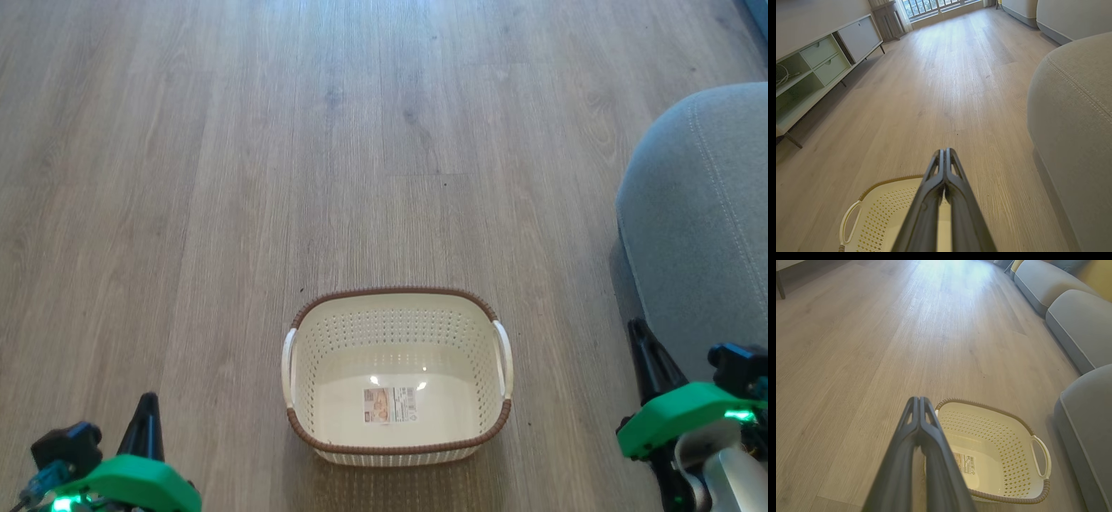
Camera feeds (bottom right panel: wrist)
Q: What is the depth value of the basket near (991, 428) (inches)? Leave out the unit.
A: 22.5
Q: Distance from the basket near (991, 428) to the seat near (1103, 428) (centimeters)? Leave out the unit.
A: 33.2
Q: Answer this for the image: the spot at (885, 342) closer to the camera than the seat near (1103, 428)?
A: no
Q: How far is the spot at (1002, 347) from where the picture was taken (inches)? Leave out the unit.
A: 44.2
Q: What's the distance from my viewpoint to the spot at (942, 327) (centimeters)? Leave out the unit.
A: 106.1
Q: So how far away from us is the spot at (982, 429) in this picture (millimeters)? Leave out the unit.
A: 582
